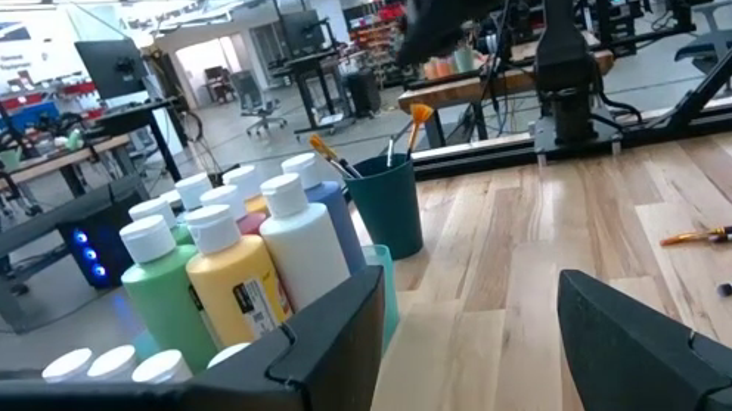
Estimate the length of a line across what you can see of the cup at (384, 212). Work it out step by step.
Real size ≈ 11.4 cm
Opposite edges: (376, 156), (392, 257)
Size in the image = √((392 − 376)² + (257 − 156)²) = 102 px
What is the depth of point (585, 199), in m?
0.501
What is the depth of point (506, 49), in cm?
116.3
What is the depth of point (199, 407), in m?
0.036
